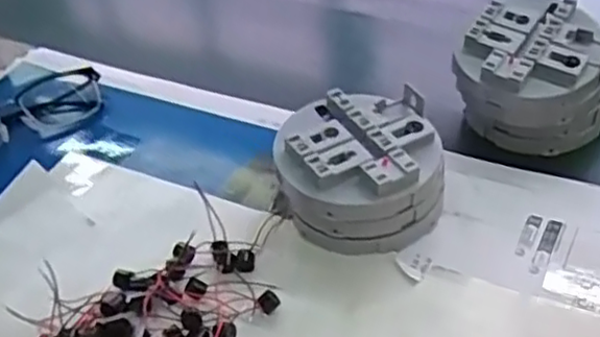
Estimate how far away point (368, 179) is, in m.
0.424
